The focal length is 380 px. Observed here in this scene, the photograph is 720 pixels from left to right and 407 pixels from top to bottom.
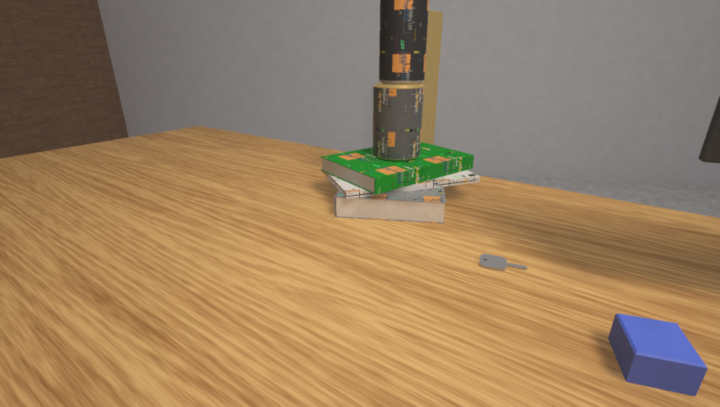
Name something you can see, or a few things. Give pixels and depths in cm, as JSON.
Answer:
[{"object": "key", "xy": [497, 263], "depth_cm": 40.8}, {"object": "can", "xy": [397, 121], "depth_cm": 53.9}, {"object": "block", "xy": [655, 354], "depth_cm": 25.2}, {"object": "book", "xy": [395, 173], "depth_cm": 51.2}]

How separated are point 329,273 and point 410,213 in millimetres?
166

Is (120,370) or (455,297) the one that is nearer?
(120,370)

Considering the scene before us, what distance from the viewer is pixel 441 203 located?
0.502m

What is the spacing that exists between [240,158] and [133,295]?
0.498m

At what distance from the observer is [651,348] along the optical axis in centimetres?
25.7

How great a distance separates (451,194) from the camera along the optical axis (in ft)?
2.016

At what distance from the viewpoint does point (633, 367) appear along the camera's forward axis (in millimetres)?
258

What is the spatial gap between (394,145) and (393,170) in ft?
0.161

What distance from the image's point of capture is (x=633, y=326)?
279 mm

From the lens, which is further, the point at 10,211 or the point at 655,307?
the point at 10,211

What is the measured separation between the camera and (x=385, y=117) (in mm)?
542

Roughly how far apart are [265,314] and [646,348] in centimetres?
28.9

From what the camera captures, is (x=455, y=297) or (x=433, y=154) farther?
(x=433, y=154)

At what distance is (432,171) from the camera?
0.555m

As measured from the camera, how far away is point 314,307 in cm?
34.4

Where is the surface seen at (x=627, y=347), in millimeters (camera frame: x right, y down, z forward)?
(189, 101, 267)

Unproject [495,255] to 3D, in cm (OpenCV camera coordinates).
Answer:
(15.1, 5.8, 42.4)
